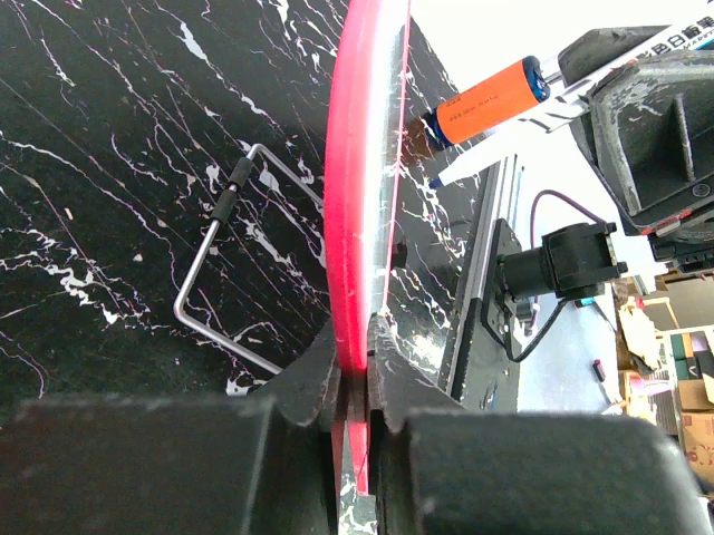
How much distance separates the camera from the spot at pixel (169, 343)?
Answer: 24.6 cm
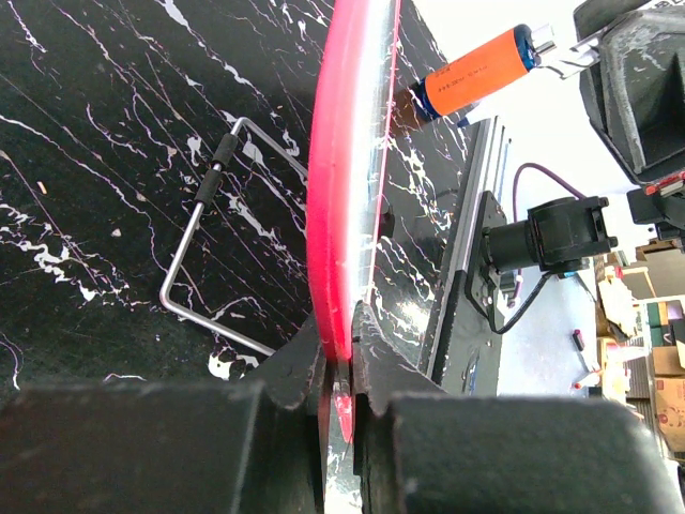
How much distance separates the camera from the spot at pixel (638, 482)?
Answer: 3.0 cm
